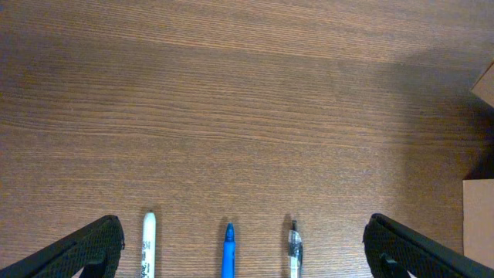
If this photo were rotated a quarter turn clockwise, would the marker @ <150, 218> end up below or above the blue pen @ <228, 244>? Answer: above
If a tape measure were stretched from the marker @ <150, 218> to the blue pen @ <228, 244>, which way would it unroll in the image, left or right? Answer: right
